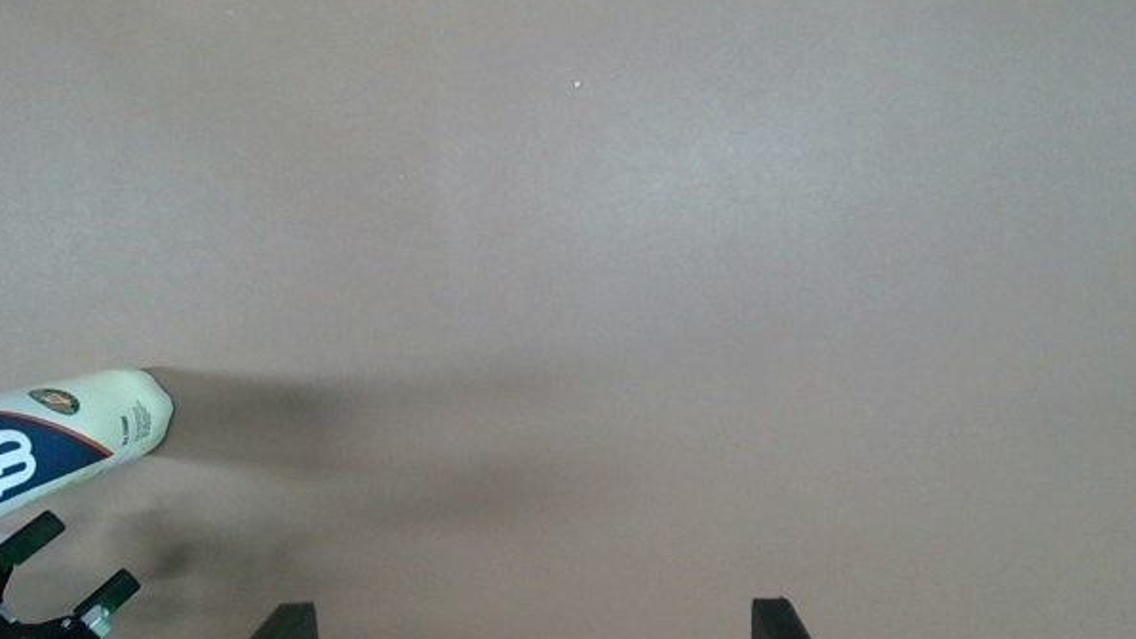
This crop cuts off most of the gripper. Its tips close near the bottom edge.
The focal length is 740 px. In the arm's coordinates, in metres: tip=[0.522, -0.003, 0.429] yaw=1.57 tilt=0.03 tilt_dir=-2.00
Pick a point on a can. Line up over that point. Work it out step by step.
Can: pixel (50, 436)
Going straight down, the gripper lands at: (578, 363)
Error right in the image ≈ -0.325 m
Error up in the image ≈ -0.024 m
Image right, in the arm's axes = (cos(yaw), sin(yaw)) = (cos(1.57), sin(1.57)) = (0.001, 1.000)
Image up, in the arm's axes = (-sin(yaw), cos(yaw)) = (-1.000, 0.001)
Move = error right * image right + error up * image up = -0.325 * (0.001, 1.000) + (-0.024) * (-1.000, 0.001) = (0.024, -0.325) m
New position = tip + move = (0.522, -0.003) + (0.024, -0.325) = (0.546, -0.328) m
Length of the move = sqrt(0.024^2 + (-0.325)^2) = 0.326 m
Already lined up (within 0.02 m)? 0.326 >= 0.02, so no
